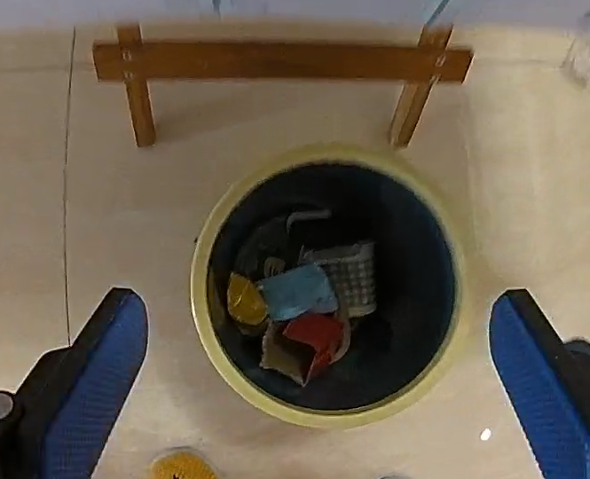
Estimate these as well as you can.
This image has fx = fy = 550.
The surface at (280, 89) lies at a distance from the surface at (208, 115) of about 10.1 cm.
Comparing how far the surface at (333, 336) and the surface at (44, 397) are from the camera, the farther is the surface at (333, 336).
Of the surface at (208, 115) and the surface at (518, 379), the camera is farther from the surface at (208, 115).
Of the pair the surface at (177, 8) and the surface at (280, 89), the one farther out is the surface at (280, 89).
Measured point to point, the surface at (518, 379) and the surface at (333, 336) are 48.2 cm apart.
